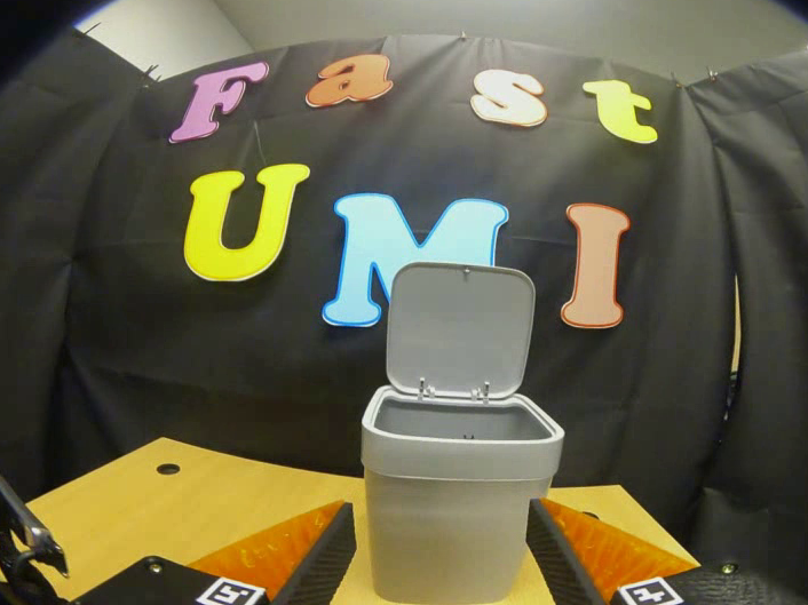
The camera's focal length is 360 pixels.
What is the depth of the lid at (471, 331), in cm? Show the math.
Real size: about 18.9 cm
Endpoints: (387, 325), (528, 336)
Size in the image = sqrt((528 - 387)^2 + (336 - 325)^2) = 141 px
Depth = focal length * real size / size in the image = 360 * 18.9 / 141 = 48.3 cm
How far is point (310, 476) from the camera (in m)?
0.71
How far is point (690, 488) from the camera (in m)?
0.71
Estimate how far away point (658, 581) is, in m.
0.07
